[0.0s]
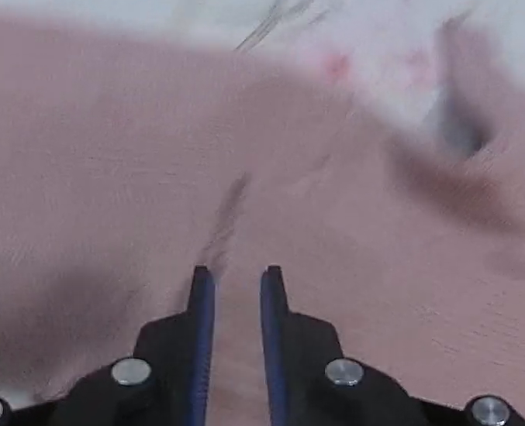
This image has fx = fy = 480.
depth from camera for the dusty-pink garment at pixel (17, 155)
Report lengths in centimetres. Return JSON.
{"result_cm": 16.5}
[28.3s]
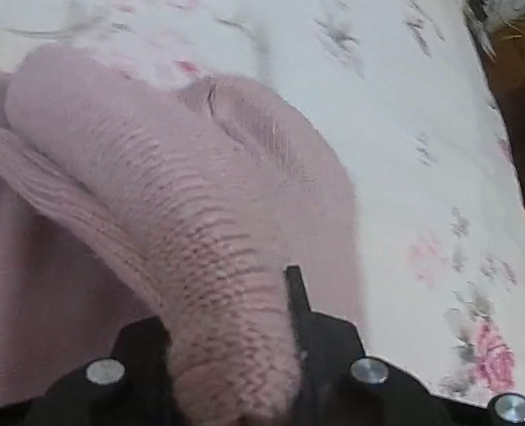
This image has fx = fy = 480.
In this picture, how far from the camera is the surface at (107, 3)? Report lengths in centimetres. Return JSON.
{"result_cm": 27.7}
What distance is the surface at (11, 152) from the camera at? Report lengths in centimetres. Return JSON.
{"result_cm": 13.8}
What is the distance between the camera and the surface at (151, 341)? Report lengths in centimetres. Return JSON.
{"result_cm": 9.0}
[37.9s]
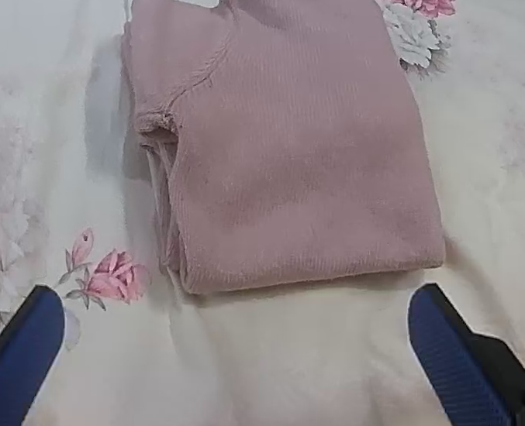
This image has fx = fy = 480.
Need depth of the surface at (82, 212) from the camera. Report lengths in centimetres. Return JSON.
{"result_cm": 32.4}
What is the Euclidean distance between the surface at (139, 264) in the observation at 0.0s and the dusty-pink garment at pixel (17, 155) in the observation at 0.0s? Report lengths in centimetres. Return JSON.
{"result_cm": 6.4}
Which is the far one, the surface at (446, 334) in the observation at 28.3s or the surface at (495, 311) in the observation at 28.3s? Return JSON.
{"result": "surface at (495, 311) in the observation at 28.3s"}
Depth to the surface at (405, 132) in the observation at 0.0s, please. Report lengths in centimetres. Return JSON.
{"result_cm": 24.6}
